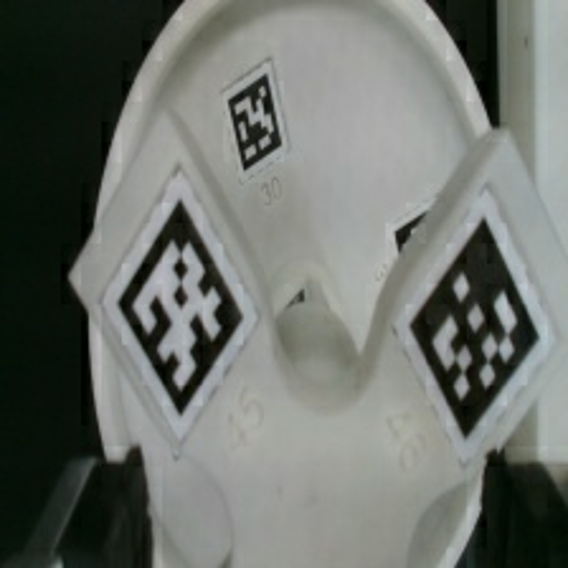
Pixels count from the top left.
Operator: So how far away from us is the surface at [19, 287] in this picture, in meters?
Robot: It's about 0.21 meters away.
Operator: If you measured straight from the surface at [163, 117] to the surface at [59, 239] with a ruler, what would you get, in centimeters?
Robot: They're about 15 centimeters apart.
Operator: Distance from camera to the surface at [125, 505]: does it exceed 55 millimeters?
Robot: Yep.
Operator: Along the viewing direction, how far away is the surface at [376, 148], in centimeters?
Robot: 19 centimeters.
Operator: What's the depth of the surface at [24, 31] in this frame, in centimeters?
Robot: About 19 centimeters.
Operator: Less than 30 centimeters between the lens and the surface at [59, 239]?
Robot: Yep.
